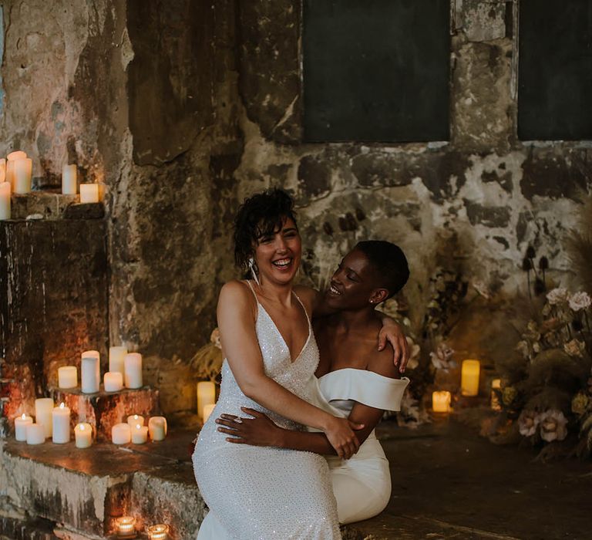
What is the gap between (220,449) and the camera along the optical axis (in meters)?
2.67

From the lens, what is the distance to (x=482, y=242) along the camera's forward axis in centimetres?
427

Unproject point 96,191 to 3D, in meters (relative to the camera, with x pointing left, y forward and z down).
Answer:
(0.86, 4.13, -0.34)

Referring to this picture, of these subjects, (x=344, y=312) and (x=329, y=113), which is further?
(x=329, y=113)

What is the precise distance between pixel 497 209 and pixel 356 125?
77 cm

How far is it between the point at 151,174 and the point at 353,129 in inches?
39.1

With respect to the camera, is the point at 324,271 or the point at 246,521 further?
the point at 324,271

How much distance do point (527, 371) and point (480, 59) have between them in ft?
4.56

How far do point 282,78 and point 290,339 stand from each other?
2.03 m

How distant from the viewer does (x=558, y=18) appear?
4.02 metres

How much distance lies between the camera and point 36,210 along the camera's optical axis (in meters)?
4.04

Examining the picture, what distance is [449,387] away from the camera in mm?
4445

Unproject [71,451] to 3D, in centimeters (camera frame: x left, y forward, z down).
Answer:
(89, 379, 72)

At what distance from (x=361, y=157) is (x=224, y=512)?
2.26 metres

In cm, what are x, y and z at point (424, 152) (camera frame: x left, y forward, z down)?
(-58, 433, -53)

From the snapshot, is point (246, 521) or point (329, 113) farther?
point (329, 113)

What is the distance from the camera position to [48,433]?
3.95m

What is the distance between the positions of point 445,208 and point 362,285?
1.61m

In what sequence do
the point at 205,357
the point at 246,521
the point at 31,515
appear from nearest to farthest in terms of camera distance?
1. the point at 246,521
2. the point at 31,515
3. the point at 205,357

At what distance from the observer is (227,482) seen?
2.59m

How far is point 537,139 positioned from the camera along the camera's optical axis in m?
4.11

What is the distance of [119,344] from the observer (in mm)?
4203

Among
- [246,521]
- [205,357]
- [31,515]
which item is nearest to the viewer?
[246,521]
